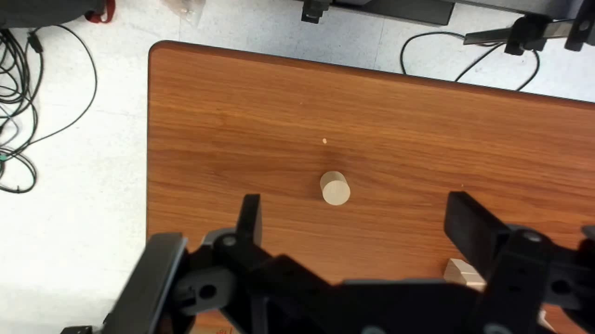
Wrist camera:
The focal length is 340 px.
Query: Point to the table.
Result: (261, 115)
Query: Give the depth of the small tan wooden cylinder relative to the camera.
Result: 35.9 centimetres.
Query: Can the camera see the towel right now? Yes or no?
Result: No.
